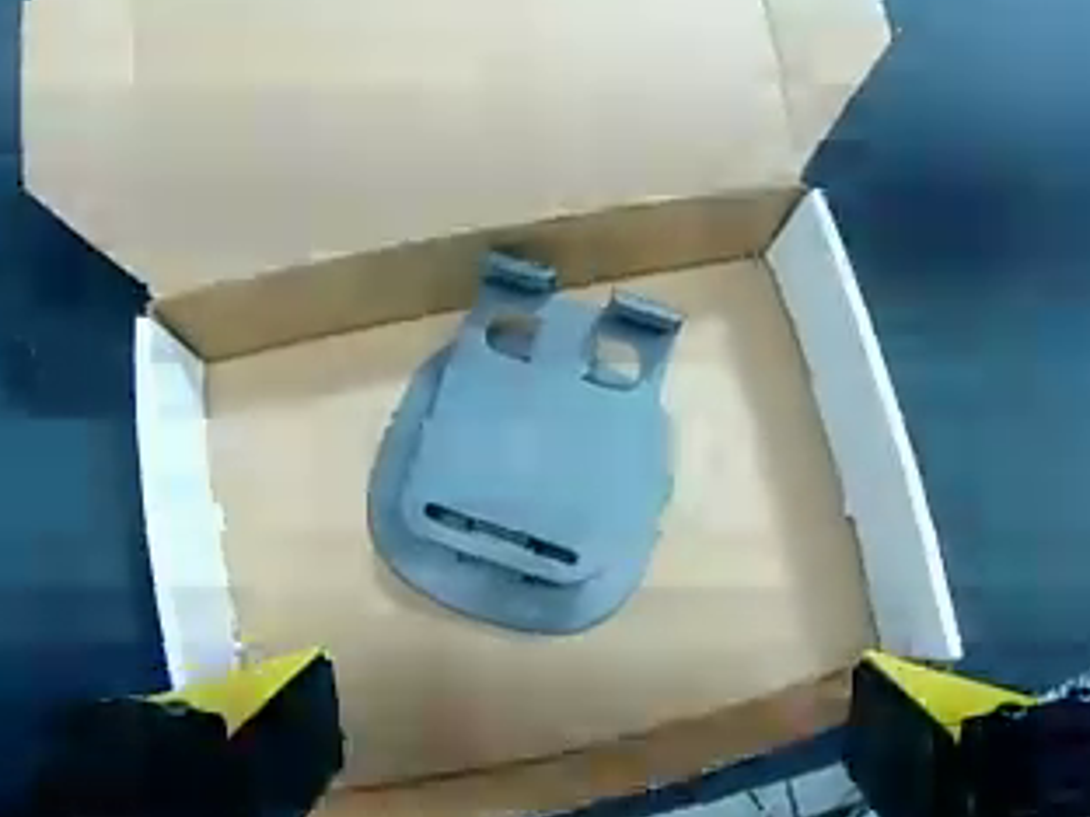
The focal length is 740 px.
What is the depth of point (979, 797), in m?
0.066
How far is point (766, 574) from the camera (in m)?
0.208
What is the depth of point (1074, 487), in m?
0.227
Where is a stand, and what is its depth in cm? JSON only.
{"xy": [522, 490], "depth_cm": 19.0}
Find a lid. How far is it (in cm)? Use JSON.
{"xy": [455, 5], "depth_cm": 18.8}
